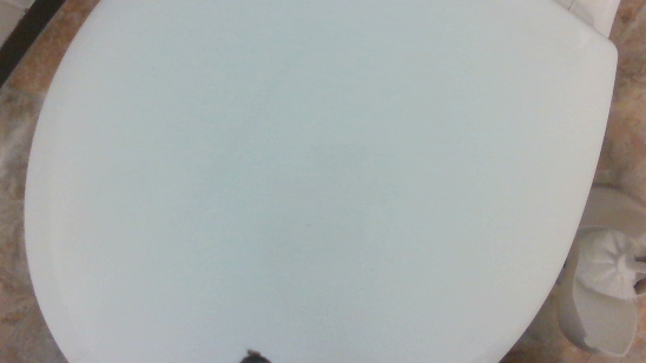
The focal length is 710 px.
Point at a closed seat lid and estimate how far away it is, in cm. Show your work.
Pixel: (314, 147)
Endpoints: (82, 27), (519, 336)
Apparent size = √((519 - 82)² + (336 - 27)²) = 535 px
Real size ≈ 28.9 cm
Distance = focal length × real size / apparent size = 710 × 28.9 / 535 = 38.4 cm
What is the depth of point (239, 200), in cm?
38.2
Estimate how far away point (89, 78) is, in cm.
38.9
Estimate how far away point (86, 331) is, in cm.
37.3
